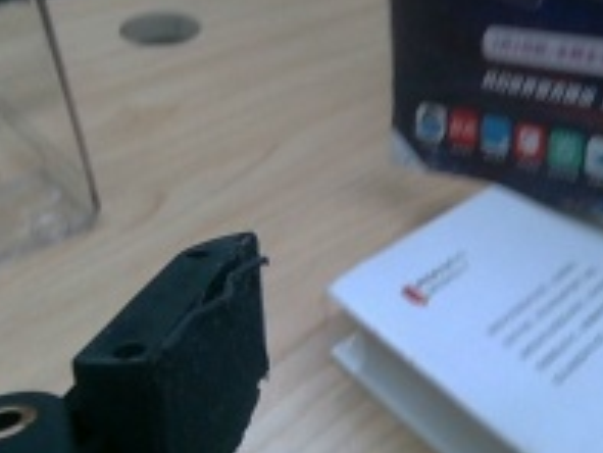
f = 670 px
Out of pixel (249, 139) and pixel (22, 280), closest to the camera is pixel (22, 280).
Weighing pixel (231, 102) against pixel (460, 384) for camera distance, the nearer is pixel (460, 384).
The camera sees pixel (252, 78) at a depth of 40 cm.
Pixel (237, 44) is at a depth of 43 cm.
Pixel (558, 319) appears at a camera distance of 20 cm.
